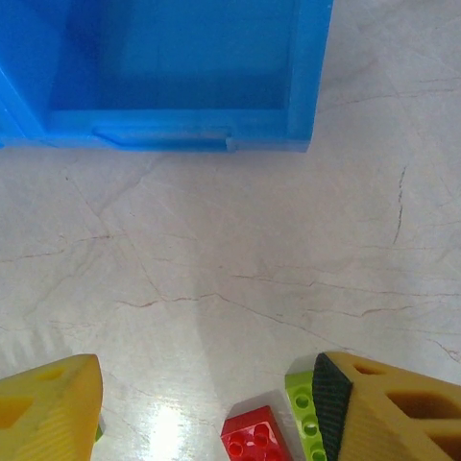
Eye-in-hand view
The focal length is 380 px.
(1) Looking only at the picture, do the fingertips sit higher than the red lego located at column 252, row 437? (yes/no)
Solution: yes
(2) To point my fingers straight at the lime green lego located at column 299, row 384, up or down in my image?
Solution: down
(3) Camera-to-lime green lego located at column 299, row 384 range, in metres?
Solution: around 0.218 m
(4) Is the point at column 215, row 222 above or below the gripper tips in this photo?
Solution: above
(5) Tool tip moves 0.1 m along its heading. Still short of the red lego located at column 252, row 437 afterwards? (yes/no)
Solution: no
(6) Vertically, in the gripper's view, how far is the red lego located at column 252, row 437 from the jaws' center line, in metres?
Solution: 0.135 m down
